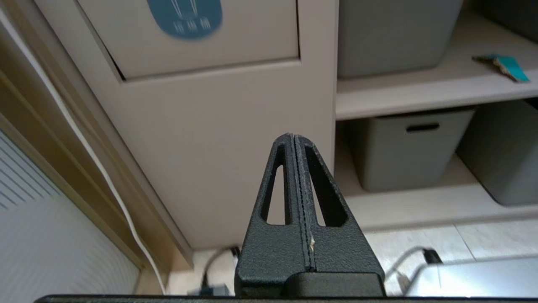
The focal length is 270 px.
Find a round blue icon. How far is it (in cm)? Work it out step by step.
Position in the image: (184, 16)
Opposite edges: (155, 19), (221, 19)
Apparent span = 221 − 155 = 66 px
Real span ≈ 9.3 cm
Depth = focal length × real span ÷ apparent span = 270 × 9.3 ÷ 66 = 38.0 cm
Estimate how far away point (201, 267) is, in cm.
78.7
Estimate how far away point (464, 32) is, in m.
0.67
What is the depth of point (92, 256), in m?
0.55
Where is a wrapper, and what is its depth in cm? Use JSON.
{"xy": [502, 67], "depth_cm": 53.0}
